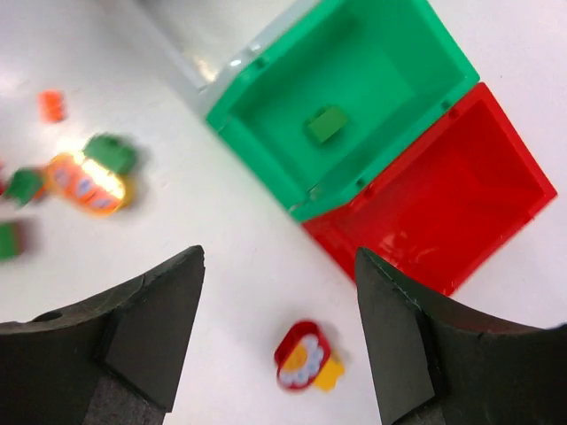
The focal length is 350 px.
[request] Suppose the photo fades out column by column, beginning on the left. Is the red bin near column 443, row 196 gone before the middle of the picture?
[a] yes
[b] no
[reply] b
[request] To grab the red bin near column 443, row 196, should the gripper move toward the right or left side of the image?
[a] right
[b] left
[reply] a
